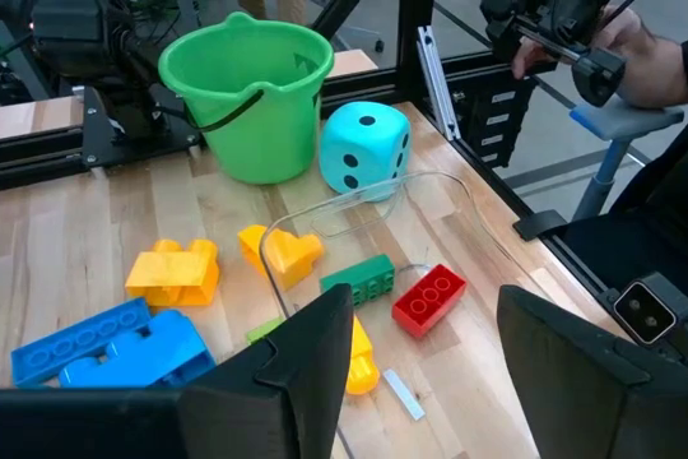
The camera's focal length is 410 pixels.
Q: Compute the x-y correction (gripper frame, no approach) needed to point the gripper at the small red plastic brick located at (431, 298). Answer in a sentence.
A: The in-plane displacement from the gripper axis to the small red plastic brick located at (431, 298) amounts to 0.9 inches to the right and 4.6 inches down.
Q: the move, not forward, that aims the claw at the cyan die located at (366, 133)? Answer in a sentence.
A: Pointing the fingers straight at the cyan die located at (366, 133) calls for a shift of 1.5 inches to the left and 0.3 inches up.
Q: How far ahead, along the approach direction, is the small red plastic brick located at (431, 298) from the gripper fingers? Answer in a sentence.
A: The forward offset of the small red plastic brick located at (431, 298) from the gripper's fingertips along the gripper's axis is 8.5 inches.
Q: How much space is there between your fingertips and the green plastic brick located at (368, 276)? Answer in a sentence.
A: From the end effector fingertips to the green plastic brick located at (368, 276) it is 9.7 inches.
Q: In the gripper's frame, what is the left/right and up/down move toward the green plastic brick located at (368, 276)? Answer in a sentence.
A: Aligning the claw with the green plastic brick located at (368, 276) in gripper coordinates takes 1.2 inches to the left and 3.9 inches down.
